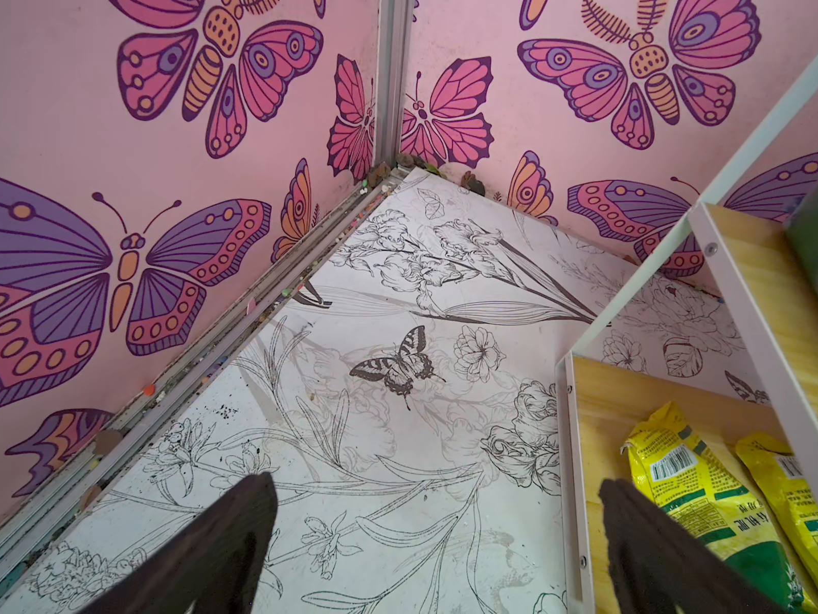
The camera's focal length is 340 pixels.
* **fingertip offset to the shelf plank at <771, 269>:** 174 mm right, 21 mm up and 103 mm forward
